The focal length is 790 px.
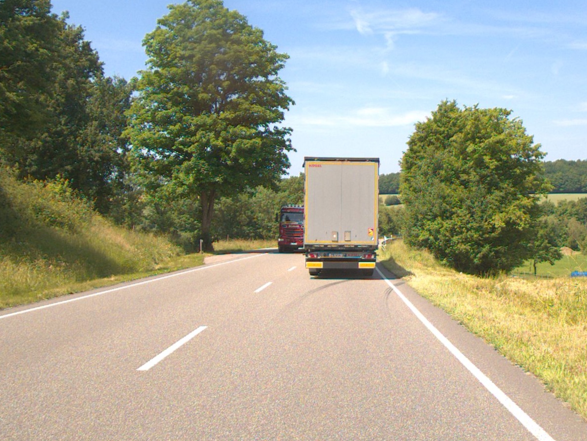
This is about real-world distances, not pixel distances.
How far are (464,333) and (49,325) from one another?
665 centimetres

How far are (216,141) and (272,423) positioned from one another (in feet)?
165

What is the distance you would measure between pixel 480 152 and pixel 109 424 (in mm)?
48187

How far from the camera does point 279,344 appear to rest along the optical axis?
10976mm

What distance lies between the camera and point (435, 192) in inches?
2058

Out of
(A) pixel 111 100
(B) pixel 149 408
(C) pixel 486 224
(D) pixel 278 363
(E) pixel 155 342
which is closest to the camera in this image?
(B) pixel 149 408

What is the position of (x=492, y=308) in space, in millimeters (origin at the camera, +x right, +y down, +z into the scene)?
(4011, 1693, 15775)

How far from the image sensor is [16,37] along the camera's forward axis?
26.8 m

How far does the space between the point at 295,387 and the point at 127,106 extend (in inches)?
2301

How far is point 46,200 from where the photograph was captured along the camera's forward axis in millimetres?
40467

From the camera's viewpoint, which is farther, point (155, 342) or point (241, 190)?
point (241, 190)

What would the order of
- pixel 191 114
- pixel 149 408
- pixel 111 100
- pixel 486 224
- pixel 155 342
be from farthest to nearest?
pixel 111 100 → pixel 191 114 → pixel 486 224 → pixel 155 342 → pixel 149 408

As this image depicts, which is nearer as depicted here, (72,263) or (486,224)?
(72,263)

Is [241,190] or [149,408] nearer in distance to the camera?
[149,408]

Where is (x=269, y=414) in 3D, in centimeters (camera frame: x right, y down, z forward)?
(-20, 155, 672)

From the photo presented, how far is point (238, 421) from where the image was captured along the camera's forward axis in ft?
21.2

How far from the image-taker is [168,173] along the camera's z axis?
61630mm

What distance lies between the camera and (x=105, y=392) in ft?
25.1

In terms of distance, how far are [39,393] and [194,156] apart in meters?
50.4

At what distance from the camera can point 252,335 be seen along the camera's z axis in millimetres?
11944

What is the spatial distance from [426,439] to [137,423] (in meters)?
2.32

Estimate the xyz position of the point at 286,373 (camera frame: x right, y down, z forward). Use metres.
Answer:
(-0.08, 1.61, 8.80)

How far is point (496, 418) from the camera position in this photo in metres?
6.49
